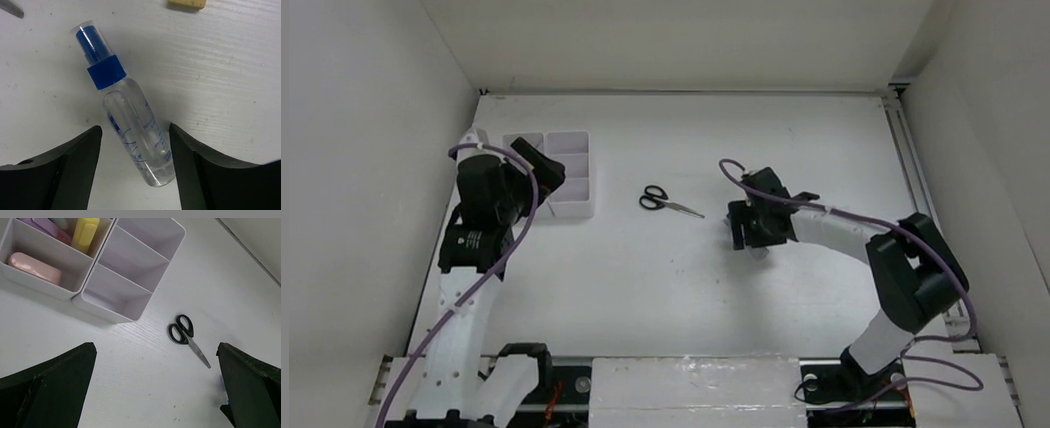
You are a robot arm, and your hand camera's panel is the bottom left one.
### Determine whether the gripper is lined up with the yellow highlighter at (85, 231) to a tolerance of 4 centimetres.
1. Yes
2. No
2.

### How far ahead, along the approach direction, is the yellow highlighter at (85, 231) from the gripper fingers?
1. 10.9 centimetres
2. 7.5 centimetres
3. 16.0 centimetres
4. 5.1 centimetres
3.

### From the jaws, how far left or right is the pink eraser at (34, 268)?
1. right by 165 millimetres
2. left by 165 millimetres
2.

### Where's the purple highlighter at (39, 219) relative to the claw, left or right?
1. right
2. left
2.

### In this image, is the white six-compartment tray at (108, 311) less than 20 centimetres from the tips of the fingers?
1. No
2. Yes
2.

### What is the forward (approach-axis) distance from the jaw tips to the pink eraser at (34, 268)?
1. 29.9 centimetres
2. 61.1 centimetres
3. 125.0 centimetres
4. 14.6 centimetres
4.

